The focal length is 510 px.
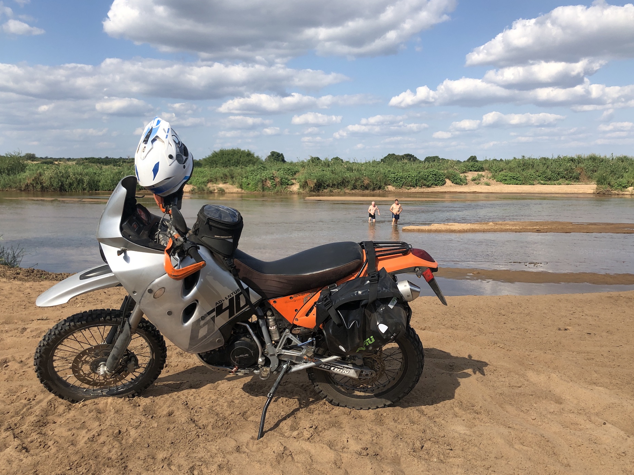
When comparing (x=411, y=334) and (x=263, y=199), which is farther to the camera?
(x=263, y=199)

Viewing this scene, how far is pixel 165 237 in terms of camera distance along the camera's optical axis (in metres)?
3.44

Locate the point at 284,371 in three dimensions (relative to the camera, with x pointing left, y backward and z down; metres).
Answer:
(0.23, -3.63, 0.97)

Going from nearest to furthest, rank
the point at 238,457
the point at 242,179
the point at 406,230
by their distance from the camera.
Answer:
1. the point at 238,457
2. the point at 406,230
3. the point at 242,179

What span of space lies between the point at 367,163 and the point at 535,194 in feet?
62.1

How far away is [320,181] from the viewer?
171 feet

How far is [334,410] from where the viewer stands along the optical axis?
3928 millimetres

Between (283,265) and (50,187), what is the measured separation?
5013cm

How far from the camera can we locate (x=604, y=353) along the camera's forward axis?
5374 mm

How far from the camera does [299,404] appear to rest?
4.02m

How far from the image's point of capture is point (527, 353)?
531 cm

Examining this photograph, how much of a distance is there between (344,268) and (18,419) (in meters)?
2.61

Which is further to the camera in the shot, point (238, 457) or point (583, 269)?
point (583, 269)

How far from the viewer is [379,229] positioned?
21.2m

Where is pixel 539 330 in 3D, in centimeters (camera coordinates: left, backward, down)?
(-272, -625, 114)

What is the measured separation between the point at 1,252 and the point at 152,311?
9305mm

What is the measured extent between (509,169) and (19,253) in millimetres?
55907

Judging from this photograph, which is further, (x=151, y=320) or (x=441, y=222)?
(x=441, y=222)

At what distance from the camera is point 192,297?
3470 millimetres

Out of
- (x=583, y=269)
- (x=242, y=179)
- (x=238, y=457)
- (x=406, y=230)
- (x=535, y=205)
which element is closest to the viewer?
(x=238, y=457)

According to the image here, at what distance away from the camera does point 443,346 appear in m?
5.50

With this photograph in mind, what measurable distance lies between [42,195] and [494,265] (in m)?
39.9

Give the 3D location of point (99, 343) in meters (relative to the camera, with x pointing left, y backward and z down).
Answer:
(1.74, -3.99, 0.85)
